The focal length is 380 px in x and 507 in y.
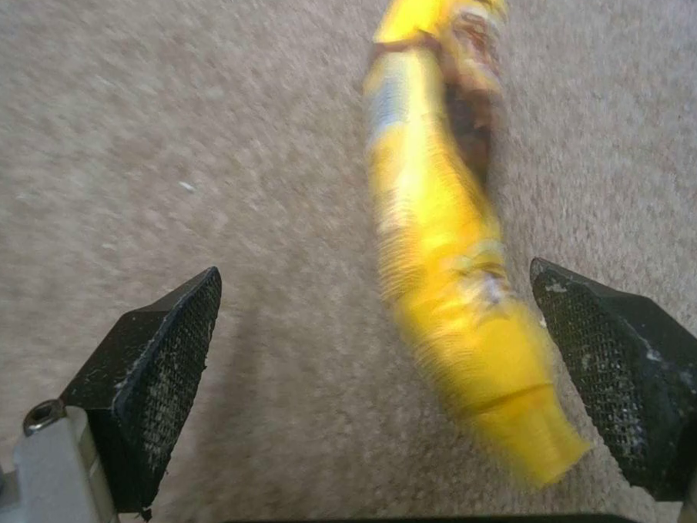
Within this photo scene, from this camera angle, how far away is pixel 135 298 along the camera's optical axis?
0.464 ft

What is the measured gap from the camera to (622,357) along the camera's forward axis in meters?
0.088

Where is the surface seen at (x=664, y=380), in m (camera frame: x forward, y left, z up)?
(0.077, -0.065, -0.018)

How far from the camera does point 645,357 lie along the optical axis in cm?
8.1

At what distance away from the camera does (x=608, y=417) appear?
9.2cm

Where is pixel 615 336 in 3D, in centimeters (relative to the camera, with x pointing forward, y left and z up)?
(9.0, -6.4, -1.4)

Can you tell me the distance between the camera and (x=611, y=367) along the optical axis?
0.091 meters

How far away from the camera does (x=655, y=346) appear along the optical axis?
8.1cm

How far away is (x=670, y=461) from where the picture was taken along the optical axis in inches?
2.99

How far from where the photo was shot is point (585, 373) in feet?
0.331
